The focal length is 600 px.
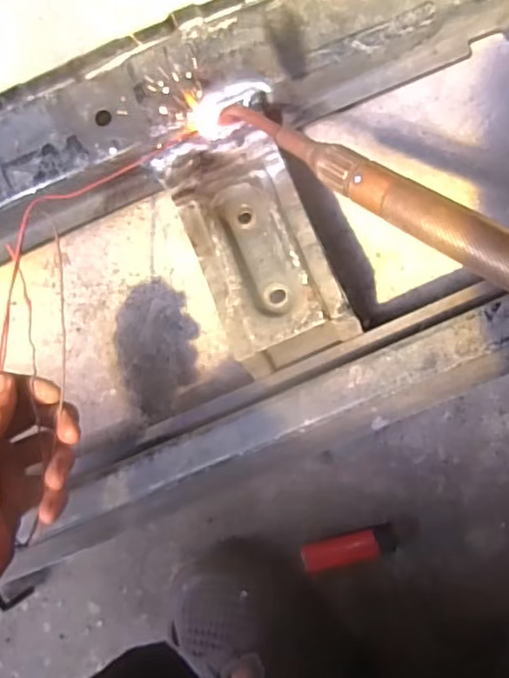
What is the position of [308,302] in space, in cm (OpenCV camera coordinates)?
(4.0, -2.7, 44.1)

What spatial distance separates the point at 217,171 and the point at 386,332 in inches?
7.14

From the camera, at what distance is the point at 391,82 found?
482 millimetres

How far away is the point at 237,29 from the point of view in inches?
17.46

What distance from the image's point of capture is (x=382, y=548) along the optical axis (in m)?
0.53

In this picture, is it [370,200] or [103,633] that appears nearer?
[370,200]

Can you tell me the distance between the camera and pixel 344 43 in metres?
0.43

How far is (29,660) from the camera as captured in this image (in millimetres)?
592

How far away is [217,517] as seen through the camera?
0.56 m

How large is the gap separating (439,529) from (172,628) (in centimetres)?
24.2

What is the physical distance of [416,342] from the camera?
42.8 cm

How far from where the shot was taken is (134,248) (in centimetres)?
56.6

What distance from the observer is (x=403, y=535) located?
1.722 ft

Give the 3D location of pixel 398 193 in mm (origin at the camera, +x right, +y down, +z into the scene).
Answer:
(78, -78, 314)

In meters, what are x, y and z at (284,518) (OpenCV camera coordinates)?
(0.028, 0.158, 0.543)

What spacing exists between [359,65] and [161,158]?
0.17 metres

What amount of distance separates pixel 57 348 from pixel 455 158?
1.322 feet

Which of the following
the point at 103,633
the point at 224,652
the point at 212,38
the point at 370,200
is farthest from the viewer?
the point at 103,633

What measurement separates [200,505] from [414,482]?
0.633 ft

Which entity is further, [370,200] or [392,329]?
[392,329]

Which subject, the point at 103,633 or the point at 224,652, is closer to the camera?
the point at 224,652

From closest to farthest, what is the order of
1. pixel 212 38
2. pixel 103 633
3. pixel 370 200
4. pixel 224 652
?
pixel 370 200 < pixel 212 38 < pixel 224 652 < pixel 103 633

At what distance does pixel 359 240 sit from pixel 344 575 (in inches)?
11.42
